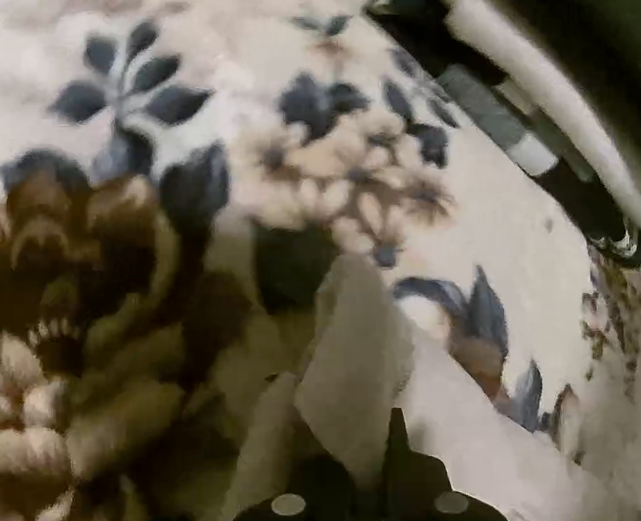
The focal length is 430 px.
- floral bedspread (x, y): (96,227)
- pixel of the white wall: no white wall in view
